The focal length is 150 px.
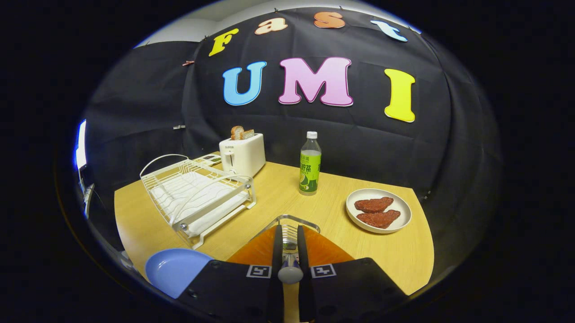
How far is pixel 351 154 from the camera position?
2.057 feet

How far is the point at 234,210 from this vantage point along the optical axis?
0.347 metres

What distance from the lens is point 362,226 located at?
280 millimetres

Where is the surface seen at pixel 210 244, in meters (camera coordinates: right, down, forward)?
(-0.180, 0.194, 0.244)

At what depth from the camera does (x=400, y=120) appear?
1.591ft

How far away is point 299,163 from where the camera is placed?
74.0 centimetres

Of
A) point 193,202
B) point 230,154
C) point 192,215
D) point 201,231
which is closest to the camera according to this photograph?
point 192,215

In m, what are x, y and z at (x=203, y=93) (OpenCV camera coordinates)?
(-0.633, -0.606, 0.775)

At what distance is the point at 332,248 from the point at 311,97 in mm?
650

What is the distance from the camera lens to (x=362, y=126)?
1.842ft

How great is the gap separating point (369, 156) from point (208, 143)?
3.377ft

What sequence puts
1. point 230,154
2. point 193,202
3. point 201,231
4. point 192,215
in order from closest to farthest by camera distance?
point 192,215 → point 201,231 → point 193,202 → point 230,154

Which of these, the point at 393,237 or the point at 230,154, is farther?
the point at 230,154

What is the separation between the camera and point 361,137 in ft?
1.907

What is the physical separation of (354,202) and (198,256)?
0.420m

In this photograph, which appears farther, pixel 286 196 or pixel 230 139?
pixel 230 139

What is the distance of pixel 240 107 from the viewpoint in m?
0.727

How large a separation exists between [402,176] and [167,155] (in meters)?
1.533

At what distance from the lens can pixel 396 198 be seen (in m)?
0.360

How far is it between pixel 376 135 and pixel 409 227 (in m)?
0.456

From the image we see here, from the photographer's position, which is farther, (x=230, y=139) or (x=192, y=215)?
(x=230, y=139)

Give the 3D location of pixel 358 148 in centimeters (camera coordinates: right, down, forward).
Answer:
(29.7, -9.7, 60.6)

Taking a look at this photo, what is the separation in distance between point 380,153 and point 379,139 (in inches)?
2.89
